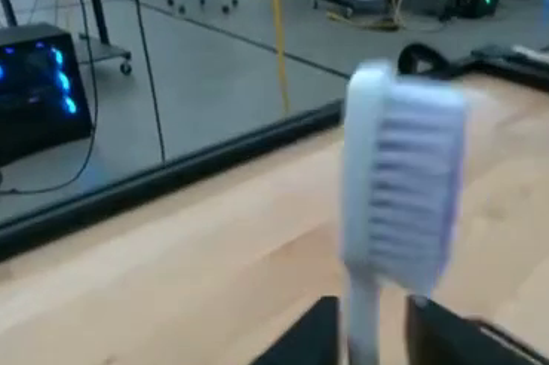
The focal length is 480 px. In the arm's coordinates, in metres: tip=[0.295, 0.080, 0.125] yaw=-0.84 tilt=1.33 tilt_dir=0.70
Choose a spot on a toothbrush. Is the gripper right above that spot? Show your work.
Toothbrush: at (398, 178)
Going straight down, the gripper lands at: (368, 310)
Gap right in the picture: about 0.000 m
Gap up in the picture: about -0.003 m
Picture right, in the arm's axes = (cos(yaw), sin(yaw)) = (cos(-0.84), sin(-0.84)) = (0.667, -0.745)
Picture up, in the arm's axes = (-sin(yaw), cos(yaw)) = (0.745, 0.667)
Move = gap right * picture right + gap up * picture up = 0.000 * (0.667, -0.745) + (-0.003) * (0.745, 0.667) = (-0.002, -0.002) m
New position = tip + move = (0.295, 0.080) + (-0.002, -0.002) = (0.293, 0.078) m
Length of the move = sqrt((-0.002)^2 + (-0.002)^2) = 0.003 m
Lined up (within 0.02 m)? 0.003 < 0.02, so yes
